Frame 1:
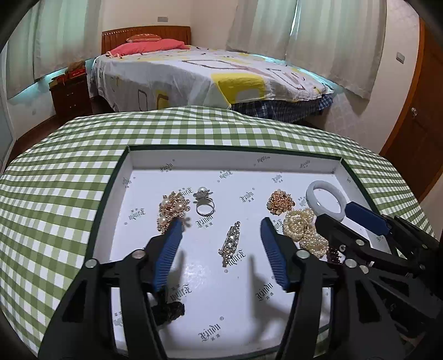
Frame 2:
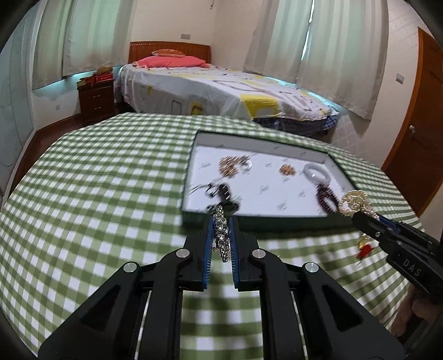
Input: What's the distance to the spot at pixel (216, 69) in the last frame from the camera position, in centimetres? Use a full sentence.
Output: The estimated depth of the spot at pixel (216, 69) in the last frame from the camera is 185.5 centimetres.
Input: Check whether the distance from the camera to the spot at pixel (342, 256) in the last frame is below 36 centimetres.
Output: Yes.
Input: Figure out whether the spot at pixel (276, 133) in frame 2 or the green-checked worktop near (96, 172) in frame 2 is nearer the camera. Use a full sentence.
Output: Between the green-checked worktop near (96, 172) in frame 2 and the spot at pixel (276, 133) in frame 2, the one closer to the camera is the green-checked worktop near (96, 172) in frame 2.
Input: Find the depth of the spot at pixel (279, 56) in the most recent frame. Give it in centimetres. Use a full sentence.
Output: The distance between the lens and the spot at pixel (279, 56) in the most recent frame is 150.5 centimetres.
